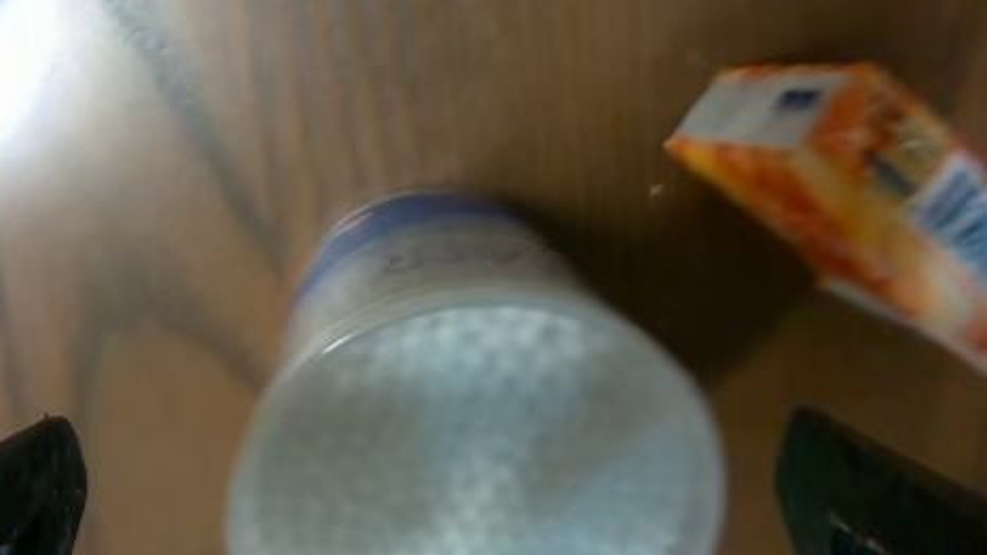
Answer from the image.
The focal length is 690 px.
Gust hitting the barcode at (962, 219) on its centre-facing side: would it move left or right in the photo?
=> Right
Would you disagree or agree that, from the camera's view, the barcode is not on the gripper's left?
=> Agree
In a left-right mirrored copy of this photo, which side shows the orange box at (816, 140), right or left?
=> Left
